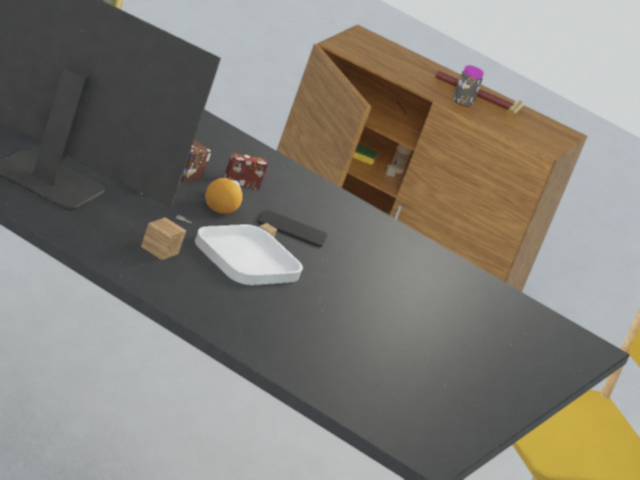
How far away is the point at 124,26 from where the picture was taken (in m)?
4.459

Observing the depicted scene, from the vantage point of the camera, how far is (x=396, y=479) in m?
5.886

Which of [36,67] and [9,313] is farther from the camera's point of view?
[9,313]

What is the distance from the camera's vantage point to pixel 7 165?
4.635 meters

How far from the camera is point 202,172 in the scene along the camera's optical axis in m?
4.910

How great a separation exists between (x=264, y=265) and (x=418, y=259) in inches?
18.20

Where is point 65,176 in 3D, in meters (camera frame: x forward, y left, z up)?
(4.680, 0.572, 0.143)

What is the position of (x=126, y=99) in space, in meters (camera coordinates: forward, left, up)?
(4.510, 0.419, 0.304)

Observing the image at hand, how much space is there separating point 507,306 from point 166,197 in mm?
868

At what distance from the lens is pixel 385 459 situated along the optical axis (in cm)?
409.4

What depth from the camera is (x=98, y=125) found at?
179.38 inches

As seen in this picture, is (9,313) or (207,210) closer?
(207,210)

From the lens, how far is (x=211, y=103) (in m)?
7.832

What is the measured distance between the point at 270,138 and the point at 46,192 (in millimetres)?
3181

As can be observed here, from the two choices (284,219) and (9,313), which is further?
(9,313)

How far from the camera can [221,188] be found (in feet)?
15.588

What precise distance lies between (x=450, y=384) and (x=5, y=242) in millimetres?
2318
